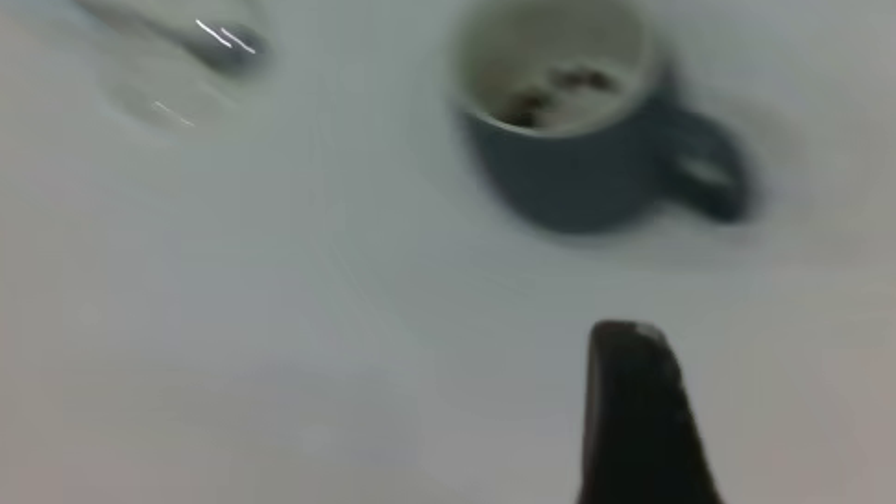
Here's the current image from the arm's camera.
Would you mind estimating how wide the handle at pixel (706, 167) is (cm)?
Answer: 2.7 centimeters
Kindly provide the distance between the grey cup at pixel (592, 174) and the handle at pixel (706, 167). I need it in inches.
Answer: 1.6 inches
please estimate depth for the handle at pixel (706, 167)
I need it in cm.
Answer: 39.2 centimeters
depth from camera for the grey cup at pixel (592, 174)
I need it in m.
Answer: 0.391 meters
